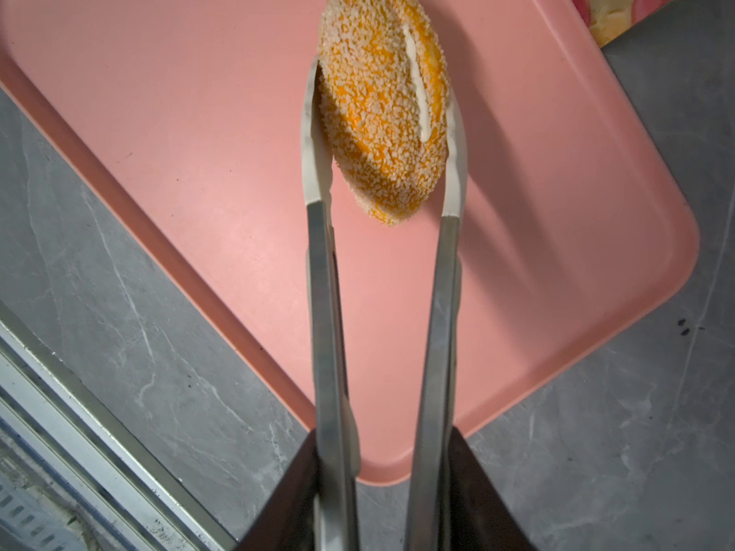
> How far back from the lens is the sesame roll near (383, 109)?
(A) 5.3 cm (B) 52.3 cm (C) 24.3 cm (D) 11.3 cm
(D)
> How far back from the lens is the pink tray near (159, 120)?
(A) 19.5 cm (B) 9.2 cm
(A)
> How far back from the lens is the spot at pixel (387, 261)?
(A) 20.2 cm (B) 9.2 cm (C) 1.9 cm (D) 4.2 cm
(A)
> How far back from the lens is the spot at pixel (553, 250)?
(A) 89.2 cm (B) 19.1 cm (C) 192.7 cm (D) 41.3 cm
(B)
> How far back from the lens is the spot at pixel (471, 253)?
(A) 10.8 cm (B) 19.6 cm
(B)
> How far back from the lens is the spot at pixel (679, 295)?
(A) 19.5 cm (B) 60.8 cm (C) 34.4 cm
(A)
